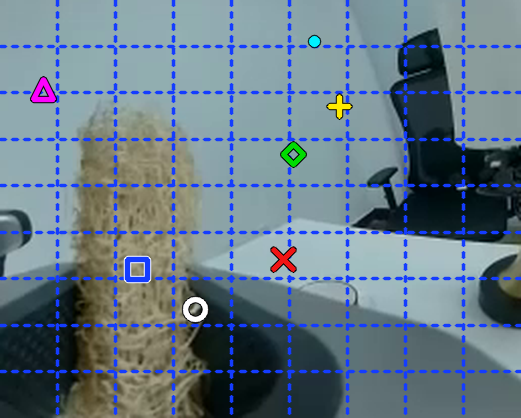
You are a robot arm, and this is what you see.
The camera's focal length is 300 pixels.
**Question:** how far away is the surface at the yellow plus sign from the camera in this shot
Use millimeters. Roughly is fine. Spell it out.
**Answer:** two thousand three hundred thirty-four millimetres

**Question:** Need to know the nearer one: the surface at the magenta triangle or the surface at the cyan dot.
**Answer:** the surface at the magenta triangle

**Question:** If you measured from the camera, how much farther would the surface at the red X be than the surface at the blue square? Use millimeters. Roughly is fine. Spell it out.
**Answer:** six hundred thirty-three millimetres

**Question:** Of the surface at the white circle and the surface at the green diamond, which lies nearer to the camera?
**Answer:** the surface at the white circle

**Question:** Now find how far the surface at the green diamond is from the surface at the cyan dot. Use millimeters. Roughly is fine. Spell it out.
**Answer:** eight hundred ninety-four millimetres

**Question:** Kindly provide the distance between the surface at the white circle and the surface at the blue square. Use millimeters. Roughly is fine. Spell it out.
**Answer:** twenty-two millimetres

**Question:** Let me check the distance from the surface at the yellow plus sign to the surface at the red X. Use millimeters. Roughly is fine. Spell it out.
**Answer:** one thousand nine hundred twelve millimetres

